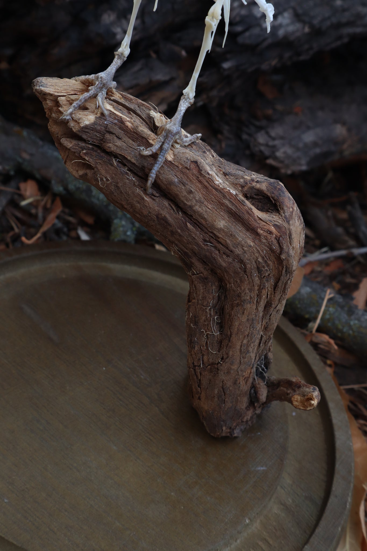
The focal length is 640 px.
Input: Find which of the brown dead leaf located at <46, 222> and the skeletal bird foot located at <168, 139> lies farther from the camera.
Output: brown dead leaf
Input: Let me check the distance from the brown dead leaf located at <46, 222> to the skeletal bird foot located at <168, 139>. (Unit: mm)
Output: 209
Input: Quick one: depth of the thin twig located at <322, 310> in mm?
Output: 439
